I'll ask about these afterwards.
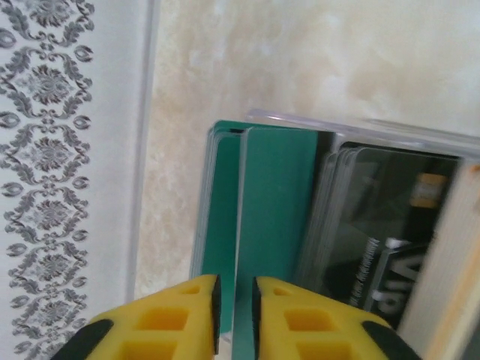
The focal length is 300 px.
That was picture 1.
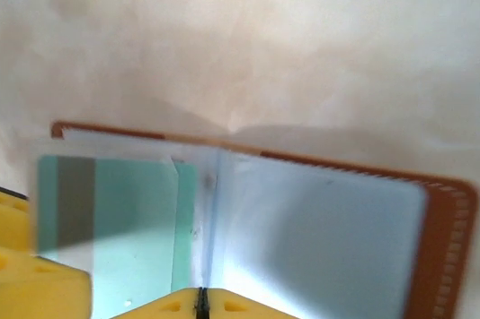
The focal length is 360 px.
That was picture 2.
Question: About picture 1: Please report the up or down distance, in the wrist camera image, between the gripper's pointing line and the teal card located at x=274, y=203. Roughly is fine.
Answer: Nudge it 25 mm up.

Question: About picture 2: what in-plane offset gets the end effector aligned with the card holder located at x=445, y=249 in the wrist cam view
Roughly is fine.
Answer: The offset is 62 mm to the right and 15 mm up.

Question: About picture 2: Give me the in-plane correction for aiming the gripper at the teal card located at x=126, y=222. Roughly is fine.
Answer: The move is 27 mm to the left and 2 mm up.

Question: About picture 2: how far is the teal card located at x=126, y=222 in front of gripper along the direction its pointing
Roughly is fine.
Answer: 36 mm along the approach axis.

